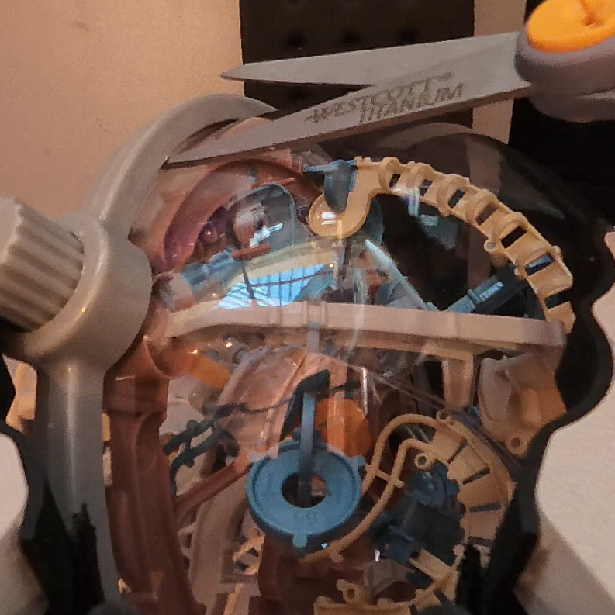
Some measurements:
**Question:** Compared with the surface at (399, 387), is the surface at (581, 73) closer to the camera? True or false?
**Answer:** True.

**Question:** In this photo, does the surface at (223, 112) lie less than 200 mm from the point the shot was taken from? True or false?
**Answer:** True.

**Question:** Quick one: depth of the surface at (108, 181) in mm? Use a full sentence.
**Answer:** In this image, the depth of the surface at (108, 181) is roughly 132 mm.

